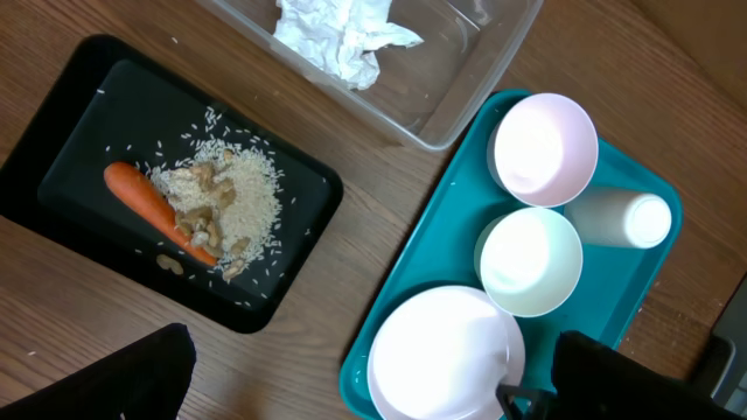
Aligning the claw with the black tray at column 120, row 104 in the tool frame takes 25.2 cm to the left and 0.4 cm up.
From the end effector fingertips to the teal tray at column 470, row 202 it is 36.5 cm.
The small white cup at column 528, row 249 is positioned to the gripper's right.
